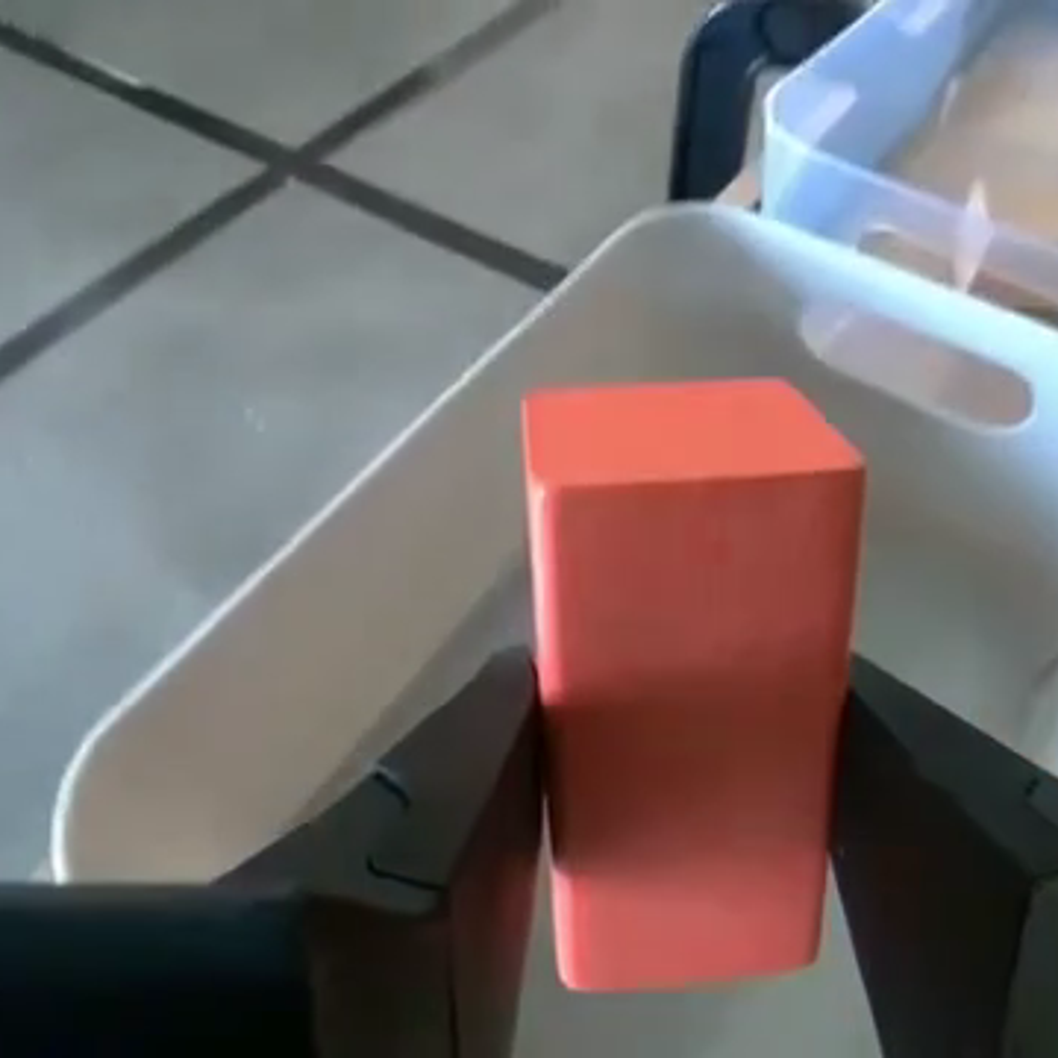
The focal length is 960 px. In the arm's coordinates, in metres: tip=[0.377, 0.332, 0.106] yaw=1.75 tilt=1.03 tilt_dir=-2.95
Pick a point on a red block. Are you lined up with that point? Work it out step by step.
Red block: at (695, 662)
Spot straight below the gripper: (686, 704)
Error right in the picture ≈ -0.001 m
Error up in the picture ≈ -0.007 m (measured parallel to the ground, though from here the point appears above the landing spot)
Picture right, in the arm's axes = (cos(yaw), sin(yaw)) = (cos(1.75), sin(1.75)) = (-0.178, 0.984)
Picture up, in the arm's axes = (-sin(yaw), cos(yaw)) = (-0.984, -0.178)
Move = error right · picture right + error up · picture up = -0.001 · (-0.178, 0.984) + (-0.007) · (-0.984, -0.178) = (0.007, 0.000) m
Target = tip + move = (0.377, 0.332) + (0.007, 0.000) = (0.384, 0.332) m
Length of the move = √(0.007² + 0.000²) = 0.007 m
Lined up (within 0.02 m)? 0.007 < 0.02, so yes
